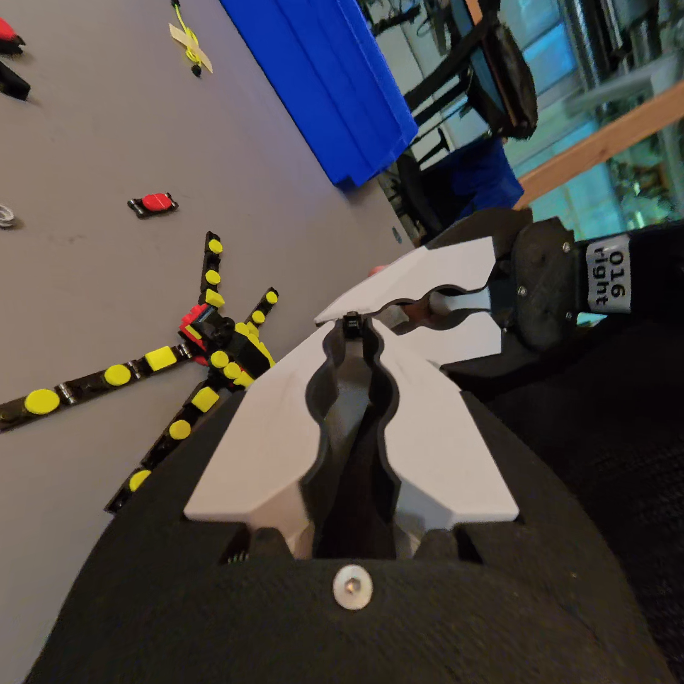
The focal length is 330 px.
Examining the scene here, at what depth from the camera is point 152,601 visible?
0.051 m

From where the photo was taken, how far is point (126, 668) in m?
0.041

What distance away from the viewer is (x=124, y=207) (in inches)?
7.01

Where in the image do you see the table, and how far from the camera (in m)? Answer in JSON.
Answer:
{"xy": [89, 143], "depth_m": 0.178}

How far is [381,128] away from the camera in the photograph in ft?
1.252

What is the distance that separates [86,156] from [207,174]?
0.079 metres

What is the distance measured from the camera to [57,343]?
130 mm

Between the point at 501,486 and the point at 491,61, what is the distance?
5.723ft

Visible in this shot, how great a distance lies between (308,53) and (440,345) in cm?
37.2

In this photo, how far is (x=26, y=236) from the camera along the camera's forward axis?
13.8cm

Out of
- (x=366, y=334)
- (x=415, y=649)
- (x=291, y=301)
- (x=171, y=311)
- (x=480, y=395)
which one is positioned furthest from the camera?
(x=480, y=395)

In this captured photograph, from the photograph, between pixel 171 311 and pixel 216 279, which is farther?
pixel 216 279

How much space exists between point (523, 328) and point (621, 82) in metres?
5.061

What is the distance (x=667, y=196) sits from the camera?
3757 millimetres

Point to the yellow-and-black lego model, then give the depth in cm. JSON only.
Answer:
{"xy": [218, 350], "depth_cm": 16.4}

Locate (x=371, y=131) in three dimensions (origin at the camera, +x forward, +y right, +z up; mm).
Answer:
(386, 35, 232)

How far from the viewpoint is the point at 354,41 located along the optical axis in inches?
13.74

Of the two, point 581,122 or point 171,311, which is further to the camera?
point 581,122

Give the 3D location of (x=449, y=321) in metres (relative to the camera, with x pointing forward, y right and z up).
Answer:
(0.178, 0.059, 0.010)
